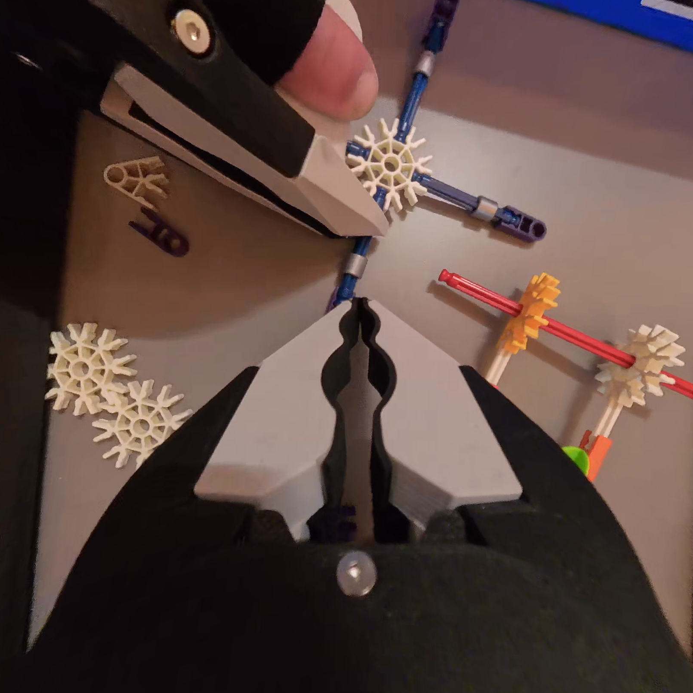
Input: So how far away from us is the spot at [431, 427] in this picture (centimeters)?
Output: approximately 7.7cm
Input: Camera-to-spot at [670, 443] range (centimeters)?
Output: approximately 17.0cm
Input: What's the distance between the spot at [431, 427] and the spot at [183, 297] (centimeters)?
Output: approximately 12.6cm
Input: what is distance of the spot at [60, 518] to the camera
[centimeters]
Output: approximately 15.4cm
Input: Depth reading at the spot at [642, 73] (centimeters)?
Output: approximately 16.4cm
Input: what is distance of the spot at [183, 297] to the camera
[centimeters]
Output: approximately 15.5cm
Input: Where along the depth axis is the spot at [75, 273], counting from the camera (centimeters)?
Output: approximately 15.1cm
Input: Using depth, how far is the spot at [642, 73] from the spot at [75, 273] (centimeters)?
Output: approximately 28.6cm
